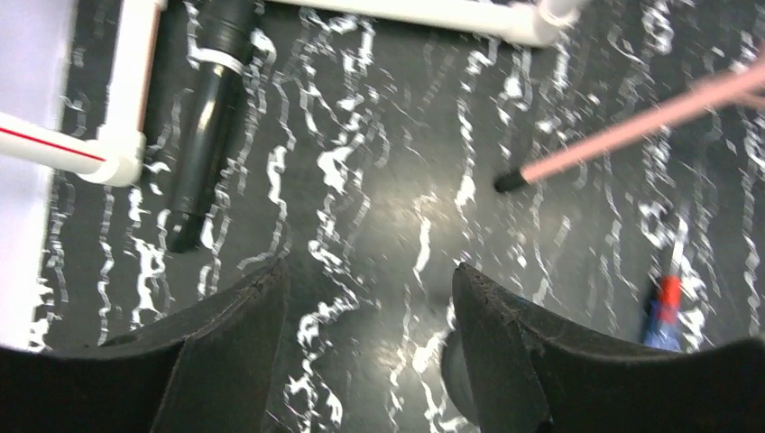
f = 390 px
The black microphone-like cylinder at column 212, row 117 lies ahead of the gripper tips, along the gripper axis, by 20.2 centimetres.
Compared with the jaws, the black microphone-like cylinder at column 212, row 117 is off to the left.
